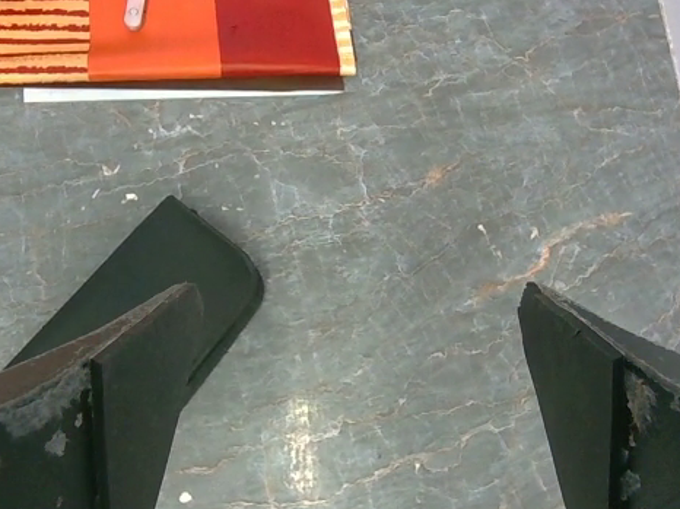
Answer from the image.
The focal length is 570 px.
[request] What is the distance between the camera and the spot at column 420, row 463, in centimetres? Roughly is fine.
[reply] Roughly 41 cm.
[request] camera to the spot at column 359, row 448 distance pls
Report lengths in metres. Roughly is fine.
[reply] Looks like 0.41 m.
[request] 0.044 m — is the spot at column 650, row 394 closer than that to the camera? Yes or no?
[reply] No.
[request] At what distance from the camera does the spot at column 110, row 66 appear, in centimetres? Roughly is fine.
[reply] The depth is 41 cm.
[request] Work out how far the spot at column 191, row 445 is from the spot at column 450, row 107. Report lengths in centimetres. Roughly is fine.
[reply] About 33 cm.
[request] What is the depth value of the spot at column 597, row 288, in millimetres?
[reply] The camera is 470 mm from the spot at column 597, row 288.
